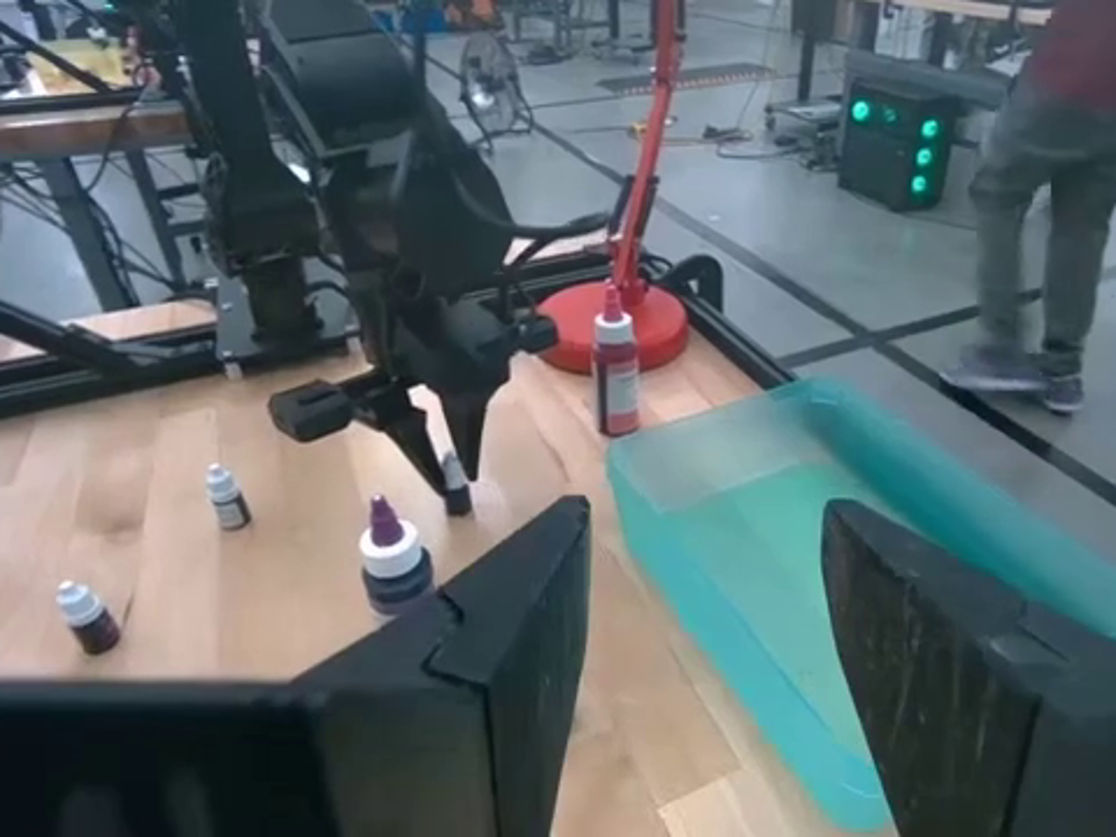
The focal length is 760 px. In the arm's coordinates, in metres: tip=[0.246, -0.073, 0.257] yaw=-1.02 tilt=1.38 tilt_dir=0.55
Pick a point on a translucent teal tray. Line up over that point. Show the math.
Translucent teal tray: pixel (726, 477)
Going straight down, the gripper lands: below the picture
Gap right in the picture ≈ 0.044 m
Gap up in the picture ≈ 0.350 m
Picture right, in the arm's axes = (cos(yaw), sin(yaw)) = (cos(-1.02), sin(-1.02)) = (0.523, -0.852)
Picture up, in the arm's axes = (-sin(yaw), cos(yaw)) = (0.852, 0.523)
Move = gap right * picture right + gap up * picture up = 0.044 * (0.523, -0.852) + 0.350 * (0.852, 0.523) = (0.321, 0.146) m
Goal = tip + move = (0.246, -0.073) + (0.321, 0.146) = (0.567, 0.073) m
Length of the move = sqrt(0.321^2 + 0.146^2) = 0.353 m
Lined up already (within 0.02 m)? 0.353 >= 0.02, so no
